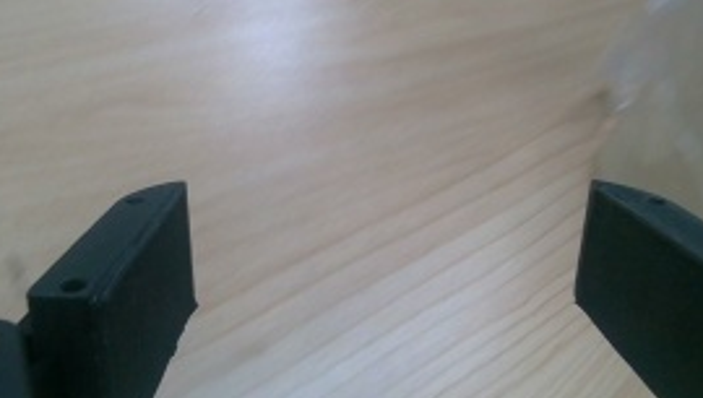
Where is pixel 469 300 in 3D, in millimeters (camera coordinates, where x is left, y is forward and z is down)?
(-42, 207, 36)

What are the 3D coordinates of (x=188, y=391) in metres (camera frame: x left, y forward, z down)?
(0.048, 0.166, 0.057)

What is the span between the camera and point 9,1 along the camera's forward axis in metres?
0.268

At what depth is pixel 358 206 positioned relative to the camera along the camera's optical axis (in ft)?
0.740

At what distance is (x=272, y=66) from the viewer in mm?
274

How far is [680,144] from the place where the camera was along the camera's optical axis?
0.193 metres

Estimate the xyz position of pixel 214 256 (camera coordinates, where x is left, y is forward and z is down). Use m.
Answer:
(0.048, 0.197, 0.020)

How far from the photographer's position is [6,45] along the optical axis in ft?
0.813

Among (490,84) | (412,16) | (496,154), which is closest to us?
(496,154)

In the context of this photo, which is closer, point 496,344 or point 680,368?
point 680,368

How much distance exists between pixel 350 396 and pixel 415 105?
150 mm

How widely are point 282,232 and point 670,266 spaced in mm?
147

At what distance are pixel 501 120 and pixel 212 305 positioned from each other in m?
0.169

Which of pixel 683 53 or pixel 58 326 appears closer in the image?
pixel 58 326

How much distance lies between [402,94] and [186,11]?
122mm

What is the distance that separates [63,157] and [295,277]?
10.2 centimetres

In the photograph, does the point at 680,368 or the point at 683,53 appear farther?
the point at 683,53

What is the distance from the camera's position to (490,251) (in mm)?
224

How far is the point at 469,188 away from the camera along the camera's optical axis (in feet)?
0.803

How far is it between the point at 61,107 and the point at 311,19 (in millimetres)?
140

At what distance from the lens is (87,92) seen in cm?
23.8

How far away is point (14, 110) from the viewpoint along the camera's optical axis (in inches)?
8.77

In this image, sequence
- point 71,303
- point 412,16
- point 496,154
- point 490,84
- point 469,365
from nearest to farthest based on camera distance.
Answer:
point 71,303, point 469,365, point 496,154, point 490,84, point 412,16
